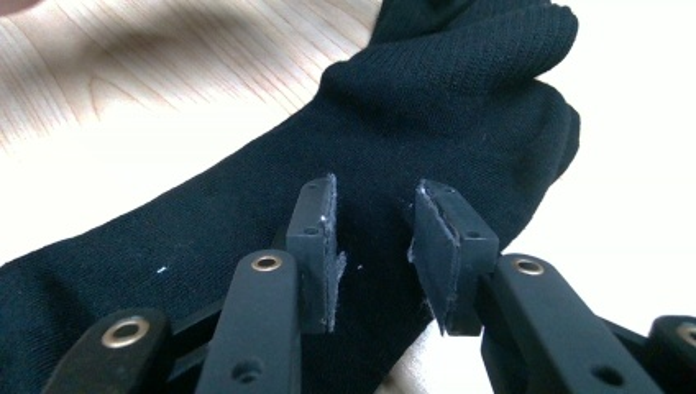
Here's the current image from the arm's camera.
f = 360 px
Need depth of point <99, 220> from the camera. Close to 4.2 inches.
From this vantage point, how far off is point <611, 115>? The camera is 6.0 inches from point <611, 115>.
So how far away from us is point <212, 35> in this picture? Maybe 6.5 inches.
What depth does the camera see point <562, 23> at? Roughly 4.7 inches from the viewpoint.
Please determine whether point <665, 84> is closer to the camera than point <611, 161>. True or false? false
